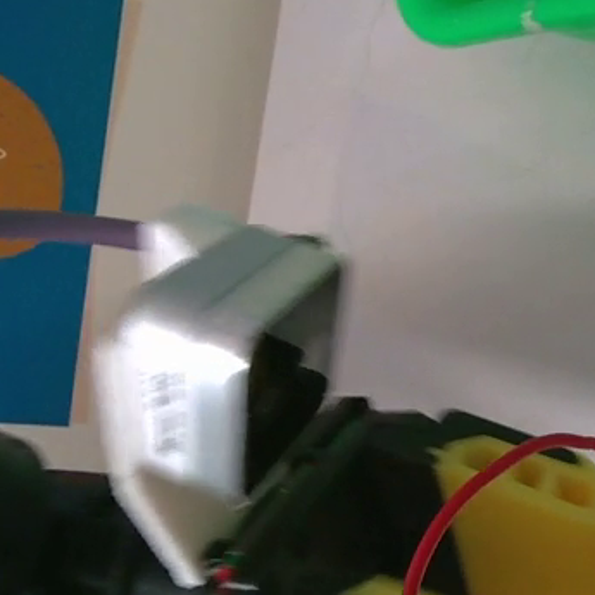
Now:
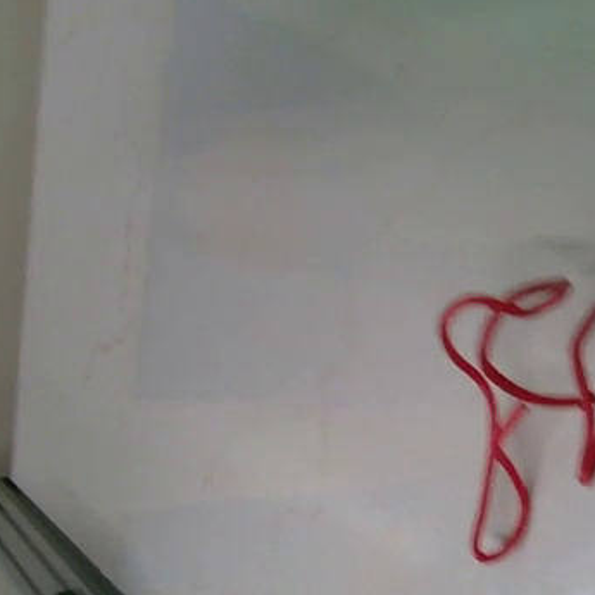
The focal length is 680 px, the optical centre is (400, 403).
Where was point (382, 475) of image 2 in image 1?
hidden
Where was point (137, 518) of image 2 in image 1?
hidden
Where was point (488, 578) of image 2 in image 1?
out of view
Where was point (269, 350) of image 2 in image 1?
[471, 399]
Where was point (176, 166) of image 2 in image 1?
[386, 253]
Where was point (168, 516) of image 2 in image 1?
hidden
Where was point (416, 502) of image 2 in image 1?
out of view
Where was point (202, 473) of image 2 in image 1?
hidden
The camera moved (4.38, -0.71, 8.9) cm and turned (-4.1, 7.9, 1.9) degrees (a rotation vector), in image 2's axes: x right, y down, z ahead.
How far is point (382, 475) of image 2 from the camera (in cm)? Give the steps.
Match in image 1: hidden, so can't triangulate
Depth by eye ≈ 24.7 cm
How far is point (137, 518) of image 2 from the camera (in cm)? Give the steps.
Match in image 1: hidden, so can't triangulate
Depth by eye ≈ 39.6 cm
